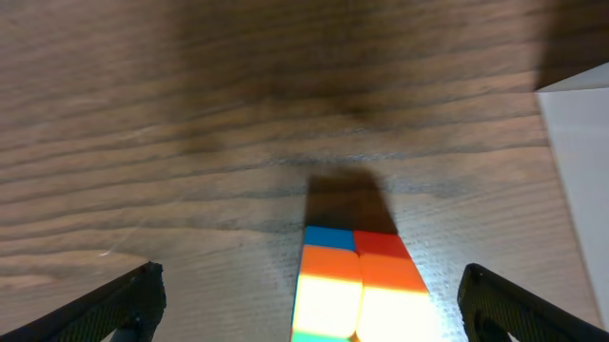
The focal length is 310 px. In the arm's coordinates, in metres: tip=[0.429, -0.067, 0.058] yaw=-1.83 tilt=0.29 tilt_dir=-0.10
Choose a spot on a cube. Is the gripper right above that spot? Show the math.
Cube: pixel (354, 284)
Spot straight below the gripper: (311, 214)
Offset right in the image ~ 0.018 m
Offset up in the image ~ -0.011 m
Image right, in the arm's axes = (cos(yaw), sin(yaw)) = (cos(-1.83), sin(-1.83)) = (-0.256, -0.967)
Image up, in the arm's axes = (-sin(yaw), cos(yaw)) = (0.967, -0.256)
Move = offset right * image right + offset up * image up = 0.018 * (-0.256, -0.967) + (-0.011) * (0.967, -0.256) = (-0.015, -0.015) m
New position = tip + move = (0.429, -0.067) + (-0.015, -0.015) = (0.414, -0.082) m
Length of the move = sqrt((-0.015)**2 + (-0.015)**2) = 0.021 m
Lined up (within 0.02 m)? 0.021 >= 0.02, so no
